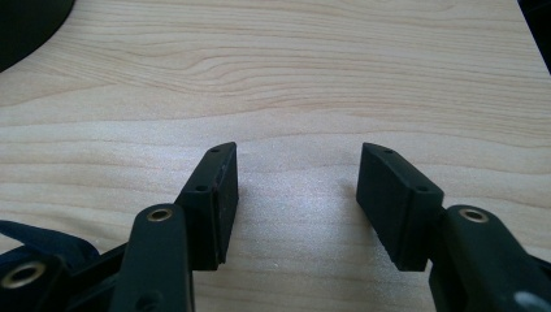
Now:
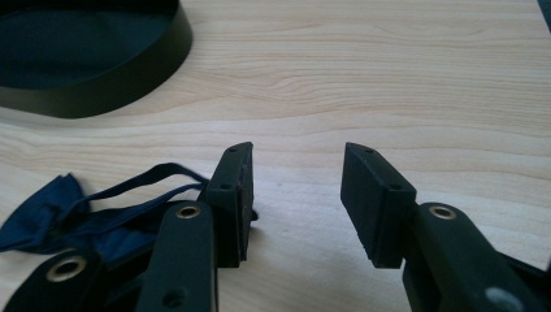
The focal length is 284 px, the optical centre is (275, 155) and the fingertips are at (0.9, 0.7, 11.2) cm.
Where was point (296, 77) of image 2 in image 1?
[222, 58]
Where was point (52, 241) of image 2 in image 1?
out of view
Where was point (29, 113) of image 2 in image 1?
out of view
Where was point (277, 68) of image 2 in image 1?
[196, 44]
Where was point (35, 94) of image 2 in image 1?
out of view
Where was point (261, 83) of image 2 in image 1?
[173, 66]
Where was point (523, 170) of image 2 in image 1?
[511, 195]
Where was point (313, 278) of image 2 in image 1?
out of view
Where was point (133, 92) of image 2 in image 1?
out of view
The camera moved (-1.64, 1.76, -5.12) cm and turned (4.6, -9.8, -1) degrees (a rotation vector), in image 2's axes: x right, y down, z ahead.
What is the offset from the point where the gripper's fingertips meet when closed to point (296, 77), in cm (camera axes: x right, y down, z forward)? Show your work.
Same point in image 1: (222, 58)
Lens distortion: small
Without the rotation = (222, 58) rotated by (-4.6, 9.8, 1) degrees = (273, 84)
Parallax in x = 273 - 296 = -23 px
Pixels from centre = 273 - 275 = -2 px
Depth = (focal length * move right - pixels from centre * move ahead) / parallax = (284 * (-1.64) - (-2) * (-5.12)) / (-23) = (-465.76 - 10.24) / (-23) = -476 / (-23) = 20.7 cm
Right of the camera = (x - centre x) * depth / focal length = (296 - 275) * 20.7 / 284 = 1.5 cm
Down from the camera = (y - centre y) * depth / focal length = (77 - 155) * 20.7 / 284 = -5.7 cm
Offset = (right, down, depth) - fingertips = (1.5, -5.7, 20.7) - (0.9, 0.7, 11.2) = (0.6, -6.4, 9.5) cm
Between the fingers? no
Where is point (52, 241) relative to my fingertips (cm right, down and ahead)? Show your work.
Same point in image 1: out of view, so can't triangulate
Estimated depth: about 14.1 cm
Right of the camera = (x - centre x) * depth / focal length = (52 - 275) * 14.1 / 284 = -11.1 cm
Down from the camera = (y - centre y) * depth / focal length = (241 - 155) * 14.1 / 284 = 4.3 cm
Offset = (right, down, depth) - fingertips = (-11.1, 4.3, 14.1) - (0.9, 0.7, 11.2) = (-12.0, 3.6, 2.9) cm
Between the fingers? no
